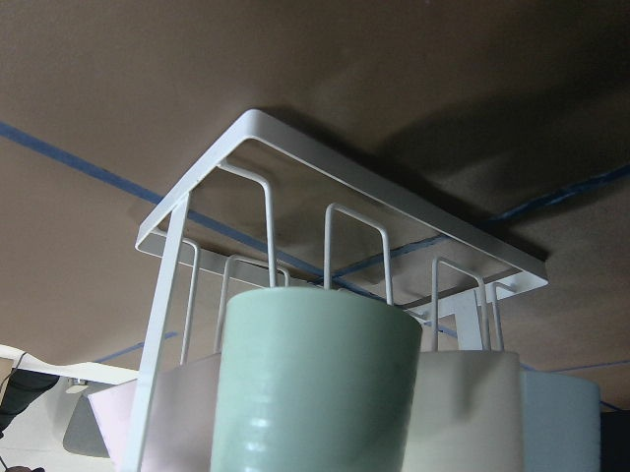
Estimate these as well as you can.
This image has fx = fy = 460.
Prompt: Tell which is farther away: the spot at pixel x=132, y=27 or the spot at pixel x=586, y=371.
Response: The spot at pixel x=586, y=371

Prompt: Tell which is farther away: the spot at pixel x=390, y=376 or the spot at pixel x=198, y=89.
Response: The spot at pixel x=198, y=89

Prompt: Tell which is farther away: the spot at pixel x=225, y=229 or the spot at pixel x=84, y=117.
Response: The spot at pixel x=225, y=229

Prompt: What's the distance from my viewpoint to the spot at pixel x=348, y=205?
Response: Roughly 0.248 metres

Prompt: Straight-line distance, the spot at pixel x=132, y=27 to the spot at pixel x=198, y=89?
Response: Roughly 0.032 metres

